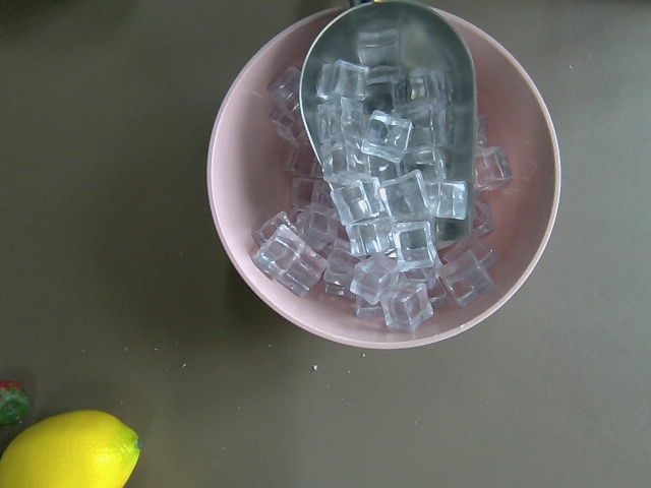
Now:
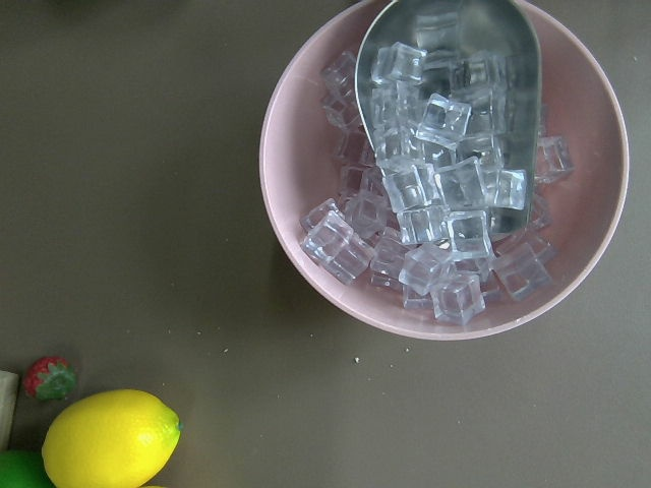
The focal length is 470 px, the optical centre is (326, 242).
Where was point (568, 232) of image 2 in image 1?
[509, 237]
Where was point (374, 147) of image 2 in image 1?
[322, 162]
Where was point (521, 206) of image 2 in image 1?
[463, 216]
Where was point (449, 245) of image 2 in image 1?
[396, 255]
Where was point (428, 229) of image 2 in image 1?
[375, 241]
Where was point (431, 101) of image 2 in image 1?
[374, 116]
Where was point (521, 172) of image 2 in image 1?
[461, 183]
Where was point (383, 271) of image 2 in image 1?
[336, 282]
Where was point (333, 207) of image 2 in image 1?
[284, 221]
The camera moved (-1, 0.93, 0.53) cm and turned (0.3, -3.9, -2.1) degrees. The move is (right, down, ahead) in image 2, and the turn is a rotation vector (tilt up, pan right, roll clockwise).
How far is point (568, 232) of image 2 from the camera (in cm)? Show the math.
In image 1: (509, 237)
Lens distortion: small
Corrected for the turn = (509, 237) rotated by (-0.3, 3.9, 2.1) degrees = (547, 247)
Disparity in x = 547 - 568 = -21 px
Pixels from centre = 547 - 326 = 221 px
Depth = (focal length * move right - pixels from centre * move ahead) / disparity = (470 * (-1) - 221 * 0.53) / (-21) = (-470 - 117.13) / (-21) = -587.13 / (-21) = 28.0 cm
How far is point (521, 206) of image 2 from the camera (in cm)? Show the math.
In image 1: (463, 216)
Lens distortion: small
Corrected for the turn = (463, 216) rotated by (-0.3, 3.9, 2.1) degrees = (499, 224)
Disparity in x = 499 - 521 = -22 px
Pixels from centre = 499 - 326 = 173 px
Depth = (focal length * move right - pixels from centre * move ahead) / disparity = (470 * (-1) - 173 * 0.53) / (-22) = (-470 - 91.69) / (-22) = -561.69 / (-22) = 25.5 cm
